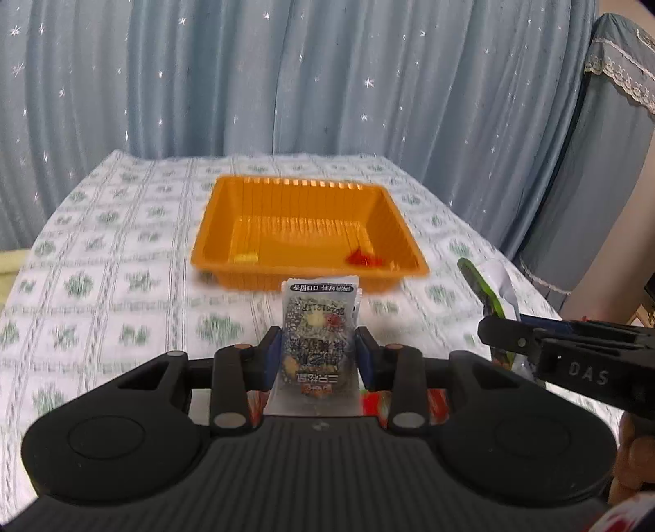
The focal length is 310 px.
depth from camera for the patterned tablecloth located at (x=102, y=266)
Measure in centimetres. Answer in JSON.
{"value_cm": 35.1}
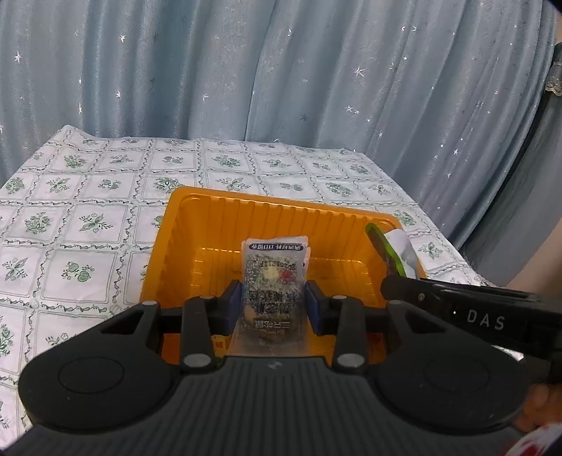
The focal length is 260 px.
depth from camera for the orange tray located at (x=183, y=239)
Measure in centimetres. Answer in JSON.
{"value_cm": 24.7}
